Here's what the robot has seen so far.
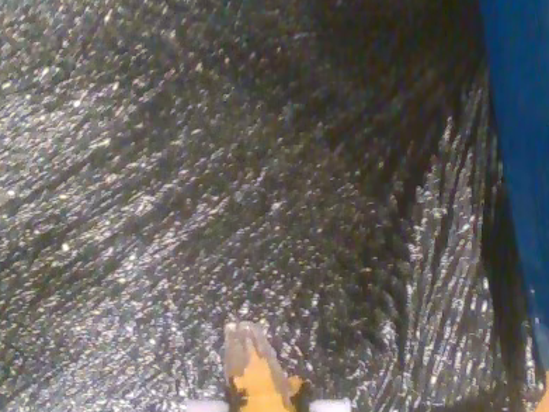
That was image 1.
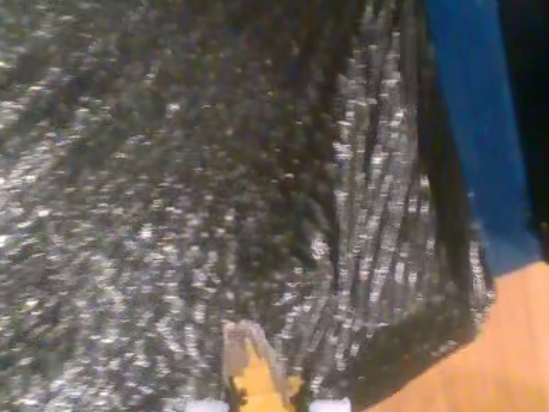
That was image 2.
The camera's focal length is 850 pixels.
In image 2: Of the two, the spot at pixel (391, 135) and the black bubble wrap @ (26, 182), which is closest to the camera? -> black bubble wrap @ (26, 182)
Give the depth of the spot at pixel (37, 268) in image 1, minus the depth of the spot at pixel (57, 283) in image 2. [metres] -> 0.054
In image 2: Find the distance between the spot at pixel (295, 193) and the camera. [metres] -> 0.337
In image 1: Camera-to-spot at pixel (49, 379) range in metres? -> 0.355
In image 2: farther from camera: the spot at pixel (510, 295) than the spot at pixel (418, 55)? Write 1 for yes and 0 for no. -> 1
